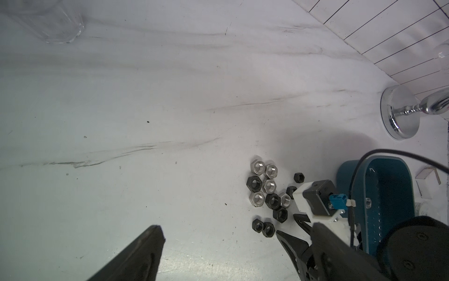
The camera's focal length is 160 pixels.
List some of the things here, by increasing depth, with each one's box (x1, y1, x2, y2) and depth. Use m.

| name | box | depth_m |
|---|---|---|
| silver hex nut | [250, 192, 265, 207] | 0.279 |
| black hex nut | [246, 176, 262, 192] | 0.281 |
| silver hex nut | [251, 160, 265, 175] | 0.287 |
| black hex nut | [294, 173, 305, 183] | 0.310 |
| teal plastic bin | [336, 156, 415, 255] | 0.378 |
| chrome metal stand | [380, 85, 449, 140] | 0.433 |

